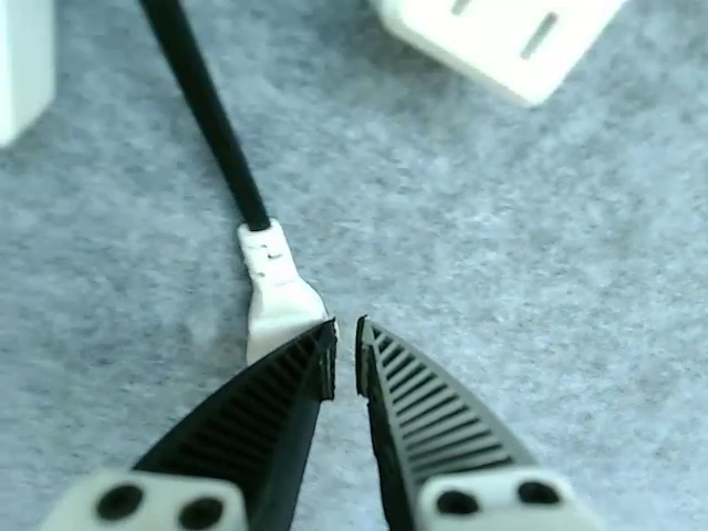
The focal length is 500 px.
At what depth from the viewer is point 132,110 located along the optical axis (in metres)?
0.084

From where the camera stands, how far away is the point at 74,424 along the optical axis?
14.8 centimetres

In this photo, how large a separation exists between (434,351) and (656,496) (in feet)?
0.512

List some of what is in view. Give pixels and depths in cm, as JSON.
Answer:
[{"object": "slotted block", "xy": [503, 38], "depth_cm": 7.6}]

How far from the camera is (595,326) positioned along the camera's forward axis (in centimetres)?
13.1

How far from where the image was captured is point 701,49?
80 millimetres

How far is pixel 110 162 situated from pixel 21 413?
3.70 inches

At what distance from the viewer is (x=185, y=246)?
104 millimetres

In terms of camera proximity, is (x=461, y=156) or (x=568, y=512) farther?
(x=461, y=156)

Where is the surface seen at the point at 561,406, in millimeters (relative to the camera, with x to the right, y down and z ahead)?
(65, 44, 158)

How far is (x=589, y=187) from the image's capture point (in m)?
0.099

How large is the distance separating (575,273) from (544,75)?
5.3 centimetres

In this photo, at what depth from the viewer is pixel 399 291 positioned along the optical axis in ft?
0.383

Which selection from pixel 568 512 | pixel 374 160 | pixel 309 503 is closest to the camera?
pixel 568 512

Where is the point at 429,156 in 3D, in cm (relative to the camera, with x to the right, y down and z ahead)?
(1.4, -2.0, 9.2)

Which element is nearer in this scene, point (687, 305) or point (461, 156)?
point (461, 156)

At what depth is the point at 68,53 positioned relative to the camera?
77 mm

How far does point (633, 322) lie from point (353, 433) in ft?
0.289
